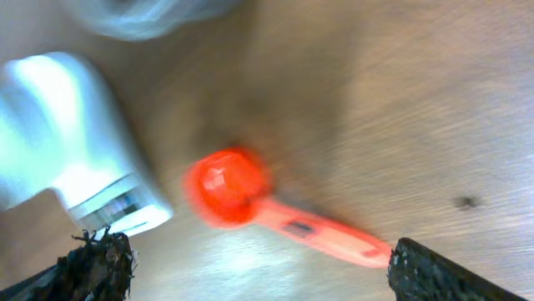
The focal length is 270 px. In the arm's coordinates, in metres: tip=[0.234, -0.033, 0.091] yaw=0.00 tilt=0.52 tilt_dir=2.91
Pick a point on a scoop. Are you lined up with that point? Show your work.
Scoop: at (229, 183)
Where the gripper would land: (341, 161)
Offset right in the picture ≈ -0.080 m
Offset up in the picture ≈ -0.028 m
Picture right, in the arm's axes = (cos(yaw), sin(yaw)) = (cos(0.00), sin(0.00)) = (1.000, 0.000)
Picture up, in the arm's axes = (-sin(yaw), cos(yaw)) = (0.000, 1.000)
Move = offset right · picture right + offset up · picture up = -0.080 · (1.000, 0.000) + (-0.028) · (0.000, 1.000) = (-0.080, -0.028) m
Goal = tip + move = (0.234, -0.033) + (-0.080, -0.028) = (0.154, -0.061) m
Length of the move = √((-0.080)² + (-0.028)²) = 0.085 m
Lined up (within 0.02 m)? 0.085 ≥ 0.02, so no
